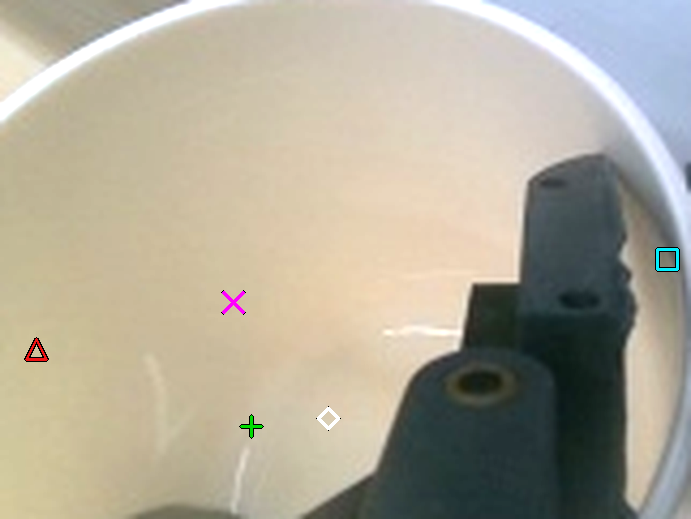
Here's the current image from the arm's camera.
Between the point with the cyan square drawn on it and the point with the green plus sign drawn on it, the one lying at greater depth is the point with the green plus sign drawn on it.
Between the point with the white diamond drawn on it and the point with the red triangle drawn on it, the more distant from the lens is the point with the white diamond drawn on it.
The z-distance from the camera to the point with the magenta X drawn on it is 0.18 m.
